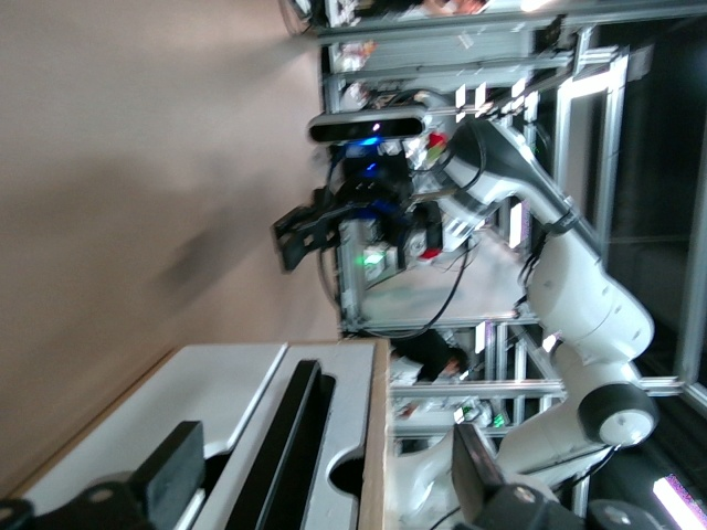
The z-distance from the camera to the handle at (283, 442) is eight inches.
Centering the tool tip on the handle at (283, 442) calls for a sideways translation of one inch left.
